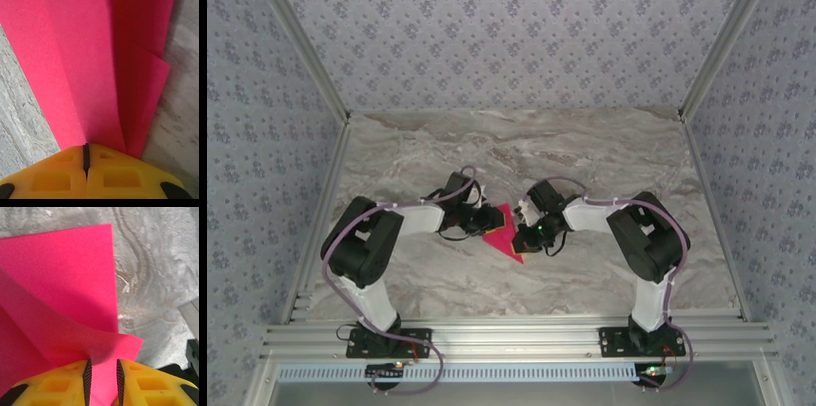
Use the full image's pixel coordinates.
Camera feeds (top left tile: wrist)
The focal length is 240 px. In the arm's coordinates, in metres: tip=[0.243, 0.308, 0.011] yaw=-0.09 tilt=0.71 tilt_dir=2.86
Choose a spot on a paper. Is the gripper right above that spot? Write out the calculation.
Paper: pixel (90, 44)
Going straight down, the gripper lands at: (91, 153)
Offset right in the picture ≈ 0.002 m
Offset up in the picture ≈ 0.045 m
Picture right, in the arm's axes = (cos(yaw), sin(yaw)) = (cos(-0.09), sin(-0.09)) = (0.996, -0.090)
Picture up, in the arm's axes = (-sin(yaw), cos(yaw)) = (0.090, 0.996)
Move = offset right × picture right + offset up × picture up = 0.002 × (0.996, -0.090) + 0.045 × (0.090, 0.996) = (0.006, 0.045) m
Target = tip + move = (0.243, 0.308) + (0.006, 0.045) = (0.249, 0.353) m
Distance to move = √(0.006² + 0.045²) = 0.045 m
Lined up (within 0.02 m)? 0.045 ≥ 0.02, so no
